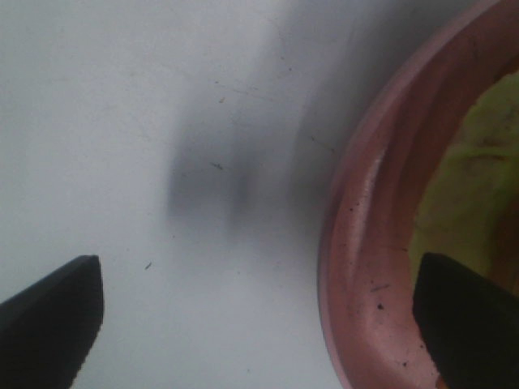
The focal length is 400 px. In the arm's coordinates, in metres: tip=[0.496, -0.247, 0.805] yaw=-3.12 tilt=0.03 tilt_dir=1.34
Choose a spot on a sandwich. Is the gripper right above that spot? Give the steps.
Sandwich: pixel (462, 195)
Where the gripper would land: (258, 208)
Gap right in the picture: about 0.069 m
Gap up in the picture: about 0.018 m
Picture right, in the arm's axes = (cos(yaw), sin(yaw)) = (cos(-3.12), sin(-3.12)) = (-1.000, -0.022)
Picture up, in the arm's axes = (-sin(yaw), cos(yaw)) = (0.022, -1.000)
Move = gap right * picture right + gap up * picture up = 0.069 * (-1.000, -0.022) + 0.018 * (0.022, -1.000) = (-0.069, -0.020) m
Target = tip + move = (0.496, -0.247) + (-0.069, -0.020) = (0.427, -0.267) m
Distance to move = sqrt((-0.069)^2 + (-0.020)^2) = 0.072 m
Lined up (within 0.02 m)? 0.072 >= 0.02, so no
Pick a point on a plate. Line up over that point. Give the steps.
Plate: pixel (357, 267)
Where the gripper would land: (258, 208)
Gap right in the picture: about 0.041 m
Gap up in the picture: about -0.020 m
Picture right, in the arm's axes = (cos(yaw), sin(yaw)) = (cos(-3.12), sin(-3.12)) = (-1.000, -0.022)
Picture up, in the arm's axes = (-sin(yaw), cos(yaw)) = (0.022, -1.000)
Move = gap right * picture right + gap up * picture up = 0.041 * (-1.000, -0.022) + (-0.020) * (0.022, -1.000) = (-0.041, 0.019) m
Target = tip + move = (0.496, -0.247) + (-0.041, 0.019) = (0.455, -0.228) m
Distance to move = sqrt((-0.041)^2 + 0.019^2) = 0.045 m
Already lined up (within 0.02 m)? 0.045 >= 0.02, so no
